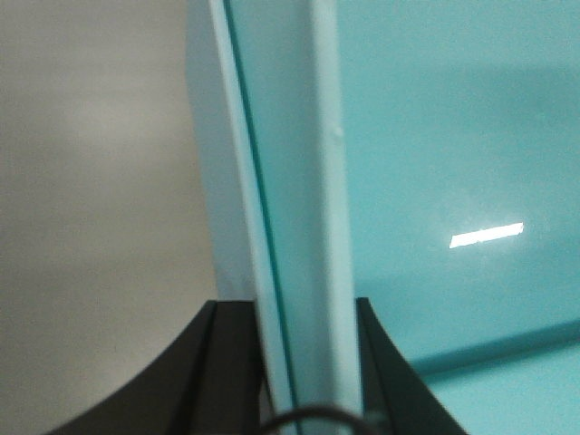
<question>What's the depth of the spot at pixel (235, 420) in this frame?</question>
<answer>0.069 m</answer>
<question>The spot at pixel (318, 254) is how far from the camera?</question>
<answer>0.076 m</answer>
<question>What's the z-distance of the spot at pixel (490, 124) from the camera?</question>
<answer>0.200 m</answer>
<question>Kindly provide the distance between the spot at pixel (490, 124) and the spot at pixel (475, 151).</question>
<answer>0.017 m</answer>
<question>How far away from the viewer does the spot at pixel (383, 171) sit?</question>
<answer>0.180 m</answer>
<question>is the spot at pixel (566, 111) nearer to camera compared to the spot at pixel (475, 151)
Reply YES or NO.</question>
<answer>NO</answer>
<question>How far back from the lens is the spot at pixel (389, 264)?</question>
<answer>0.180 m</answer>
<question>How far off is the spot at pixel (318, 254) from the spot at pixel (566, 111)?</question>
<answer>0.206 m</answer>
